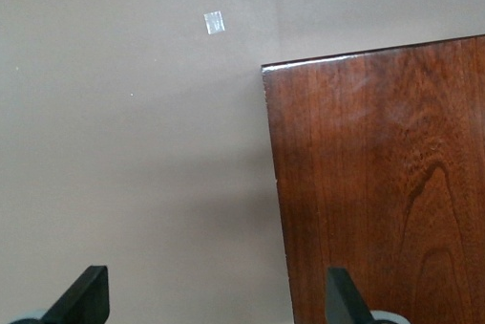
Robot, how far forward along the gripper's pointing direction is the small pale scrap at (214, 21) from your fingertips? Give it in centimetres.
39.6 cm forward.

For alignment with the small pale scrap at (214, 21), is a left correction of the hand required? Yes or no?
Yes

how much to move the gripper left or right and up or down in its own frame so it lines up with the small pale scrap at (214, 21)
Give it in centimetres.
3.0 cm left, 19.6 cm up.

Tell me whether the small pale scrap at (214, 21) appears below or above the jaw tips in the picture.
Above.

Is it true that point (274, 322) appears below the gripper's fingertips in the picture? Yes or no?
Yes.

